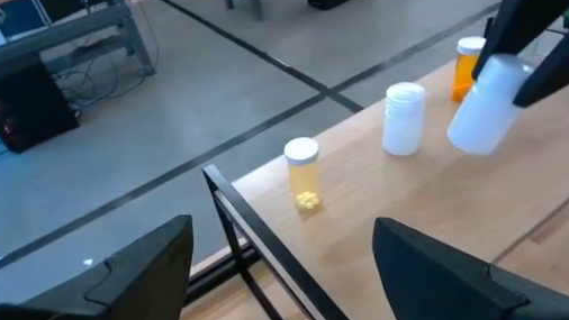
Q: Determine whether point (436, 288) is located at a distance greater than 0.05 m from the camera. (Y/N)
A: Y
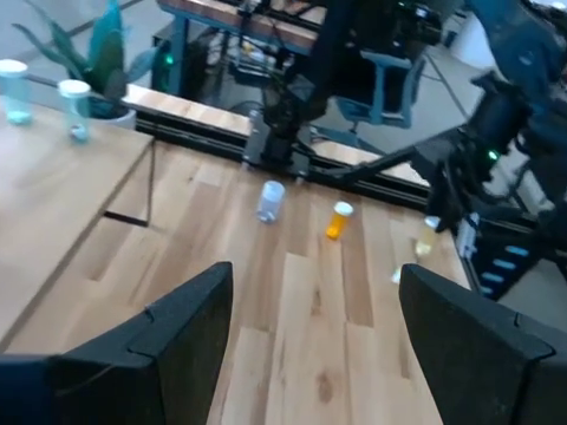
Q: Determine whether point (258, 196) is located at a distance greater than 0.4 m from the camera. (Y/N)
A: Y
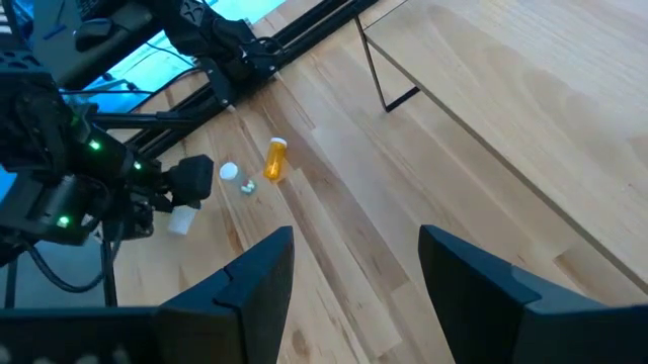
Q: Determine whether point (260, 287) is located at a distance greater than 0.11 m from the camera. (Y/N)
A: N
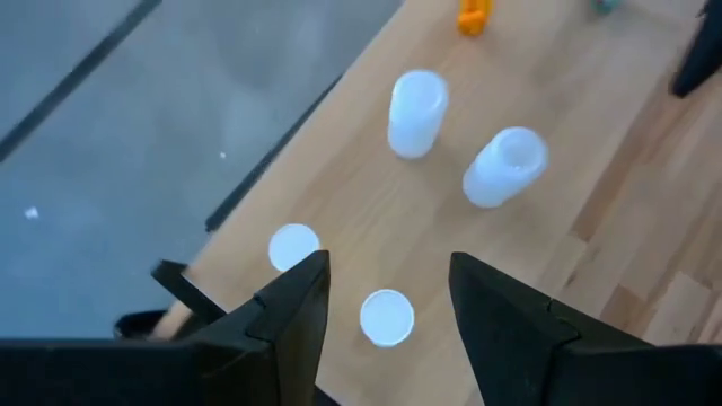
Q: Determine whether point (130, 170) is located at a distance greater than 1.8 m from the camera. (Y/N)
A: N
